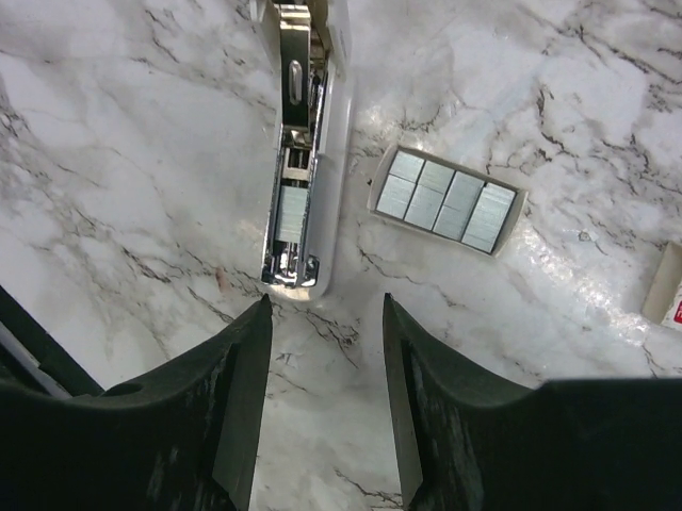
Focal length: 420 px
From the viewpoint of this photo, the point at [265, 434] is 8.0 inches away.
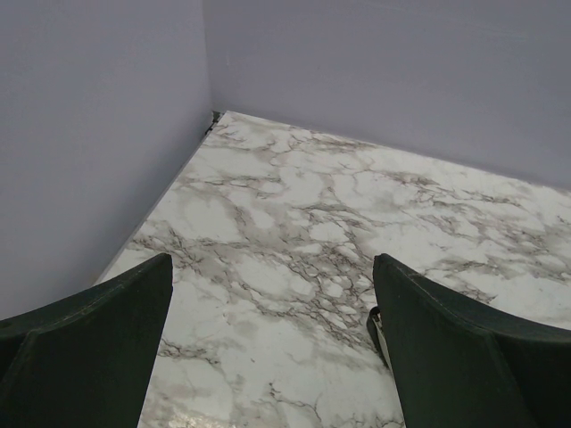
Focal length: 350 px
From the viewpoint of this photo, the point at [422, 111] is 24.8 inches away.
